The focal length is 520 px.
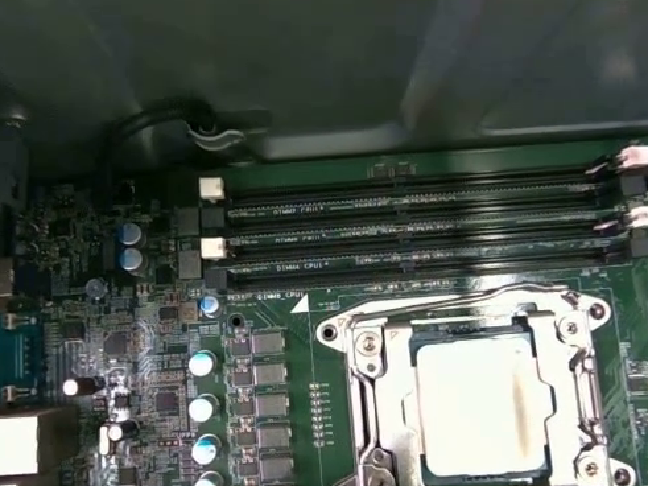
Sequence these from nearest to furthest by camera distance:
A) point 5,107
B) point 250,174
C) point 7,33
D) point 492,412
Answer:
point 7,33 < point 5,107 < point 492,412 < point 250,174

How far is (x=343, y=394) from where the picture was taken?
0.18 metres

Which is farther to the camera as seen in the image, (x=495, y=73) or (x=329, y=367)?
(x=329, y=367)

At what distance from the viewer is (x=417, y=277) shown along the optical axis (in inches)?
7.33

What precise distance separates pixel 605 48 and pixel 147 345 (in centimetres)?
16.4

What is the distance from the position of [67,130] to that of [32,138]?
0.01m

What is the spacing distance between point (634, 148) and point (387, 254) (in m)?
0.09

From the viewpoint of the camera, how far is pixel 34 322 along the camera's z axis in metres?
0.18

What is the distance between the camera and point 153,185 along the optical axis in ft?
0.62

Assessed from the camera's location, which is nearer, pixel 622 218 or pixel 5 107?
pixel 5 107

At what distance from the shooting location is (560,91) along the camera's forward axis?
16.5cm

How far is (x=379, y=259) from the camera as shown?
0.19m

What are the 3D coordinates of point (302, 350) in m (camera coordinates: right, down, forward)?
(-0.008, 0.038, 0.180)

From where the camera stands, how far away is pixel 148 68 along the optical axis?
13.1 cm

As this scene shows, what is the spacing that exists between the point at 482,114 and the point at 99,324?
149 millimetres

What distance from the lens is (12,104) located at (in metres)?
0.13

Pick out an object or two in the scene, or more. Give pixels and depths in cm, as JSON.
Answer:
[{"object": "board", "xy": [277, 481], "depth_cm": 16.8}]

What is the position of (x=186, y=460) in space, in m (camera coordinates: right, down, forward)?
(-0.047, 0.074, 0.171)
